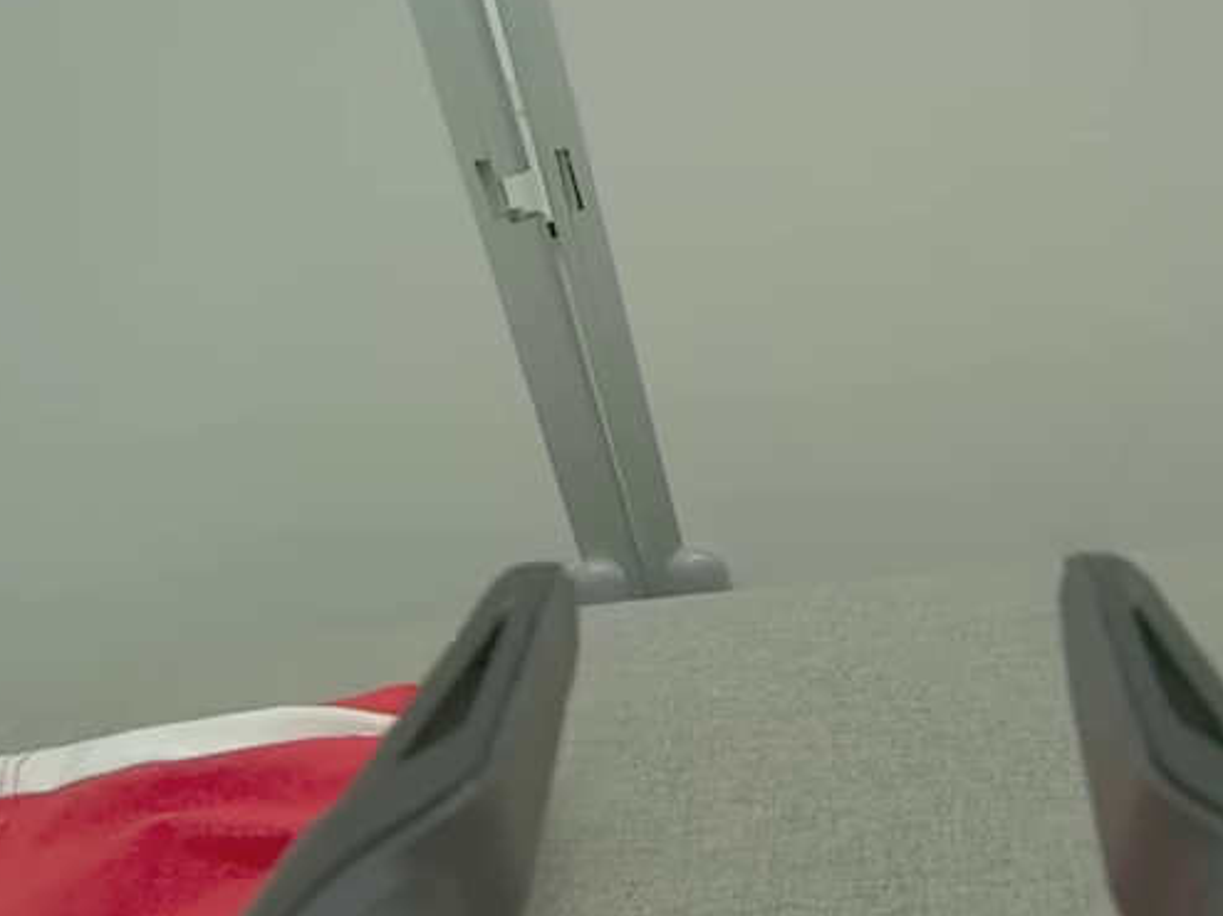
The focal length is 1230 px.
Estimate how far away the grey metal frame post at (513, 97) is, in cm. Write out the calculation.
True span ~ 7.4 cm
Endpoints: (447, 117), (568, 82)
Span in the image = sqrt((568 - 447)**2 + (117 - 82)**2) = 126 px
Depth = focal length * true span / span in the image = 1230 * 7.4 / 126 = 72.2 cm
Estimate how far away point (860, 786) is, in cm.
34.2
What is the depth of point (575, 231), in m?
0.720
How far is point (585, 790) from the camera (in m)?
0.364
